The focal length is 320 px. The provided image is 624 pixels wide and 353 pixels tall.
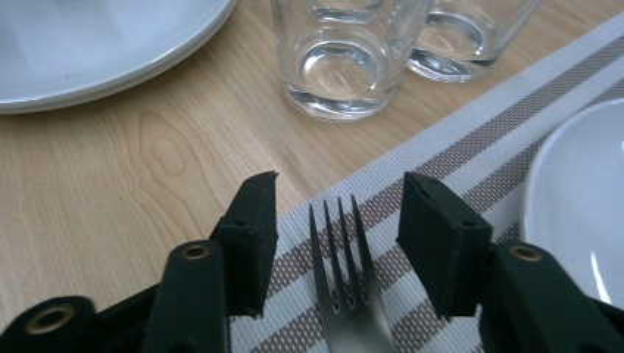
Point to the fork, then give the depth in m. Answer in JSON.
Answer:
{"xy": [343, 290], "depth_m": 0.122}

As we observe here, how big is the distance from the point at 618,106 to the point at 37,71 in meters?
0.29

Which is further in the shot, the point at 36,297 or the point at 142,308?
the point at 36,297

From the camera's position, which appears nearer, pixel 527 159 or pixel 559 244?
pixel 559 244

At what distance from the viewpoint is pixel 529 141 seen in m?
0.16

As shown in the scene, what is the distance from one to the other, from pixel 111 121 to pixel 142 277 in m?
0.09

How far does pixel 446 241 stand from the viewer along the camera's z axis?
0.239 feet

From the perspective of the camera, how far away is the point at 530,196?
12.6cm

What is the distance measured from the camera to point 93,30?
18.4 cm

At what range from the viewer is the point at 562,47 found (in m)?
0.20

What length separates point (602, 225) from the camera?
13.7 cm

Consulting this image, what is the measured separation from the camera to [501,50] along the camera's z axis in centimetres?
17.1

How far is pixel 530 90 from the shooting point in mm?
183

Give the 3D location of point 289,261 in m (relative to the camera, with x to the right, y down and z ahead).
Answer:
(-0.009, 0.034, 0.128)

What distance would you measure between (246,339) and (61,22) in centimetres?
20.8

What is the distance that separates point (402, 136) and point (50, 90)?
16.2 cm

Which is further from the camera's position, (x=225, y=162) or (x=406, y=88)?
(x=406, y=88)

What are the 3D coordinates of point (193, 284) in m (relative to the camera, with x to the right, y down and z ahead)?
(-0.021, 0.020, 0.058)
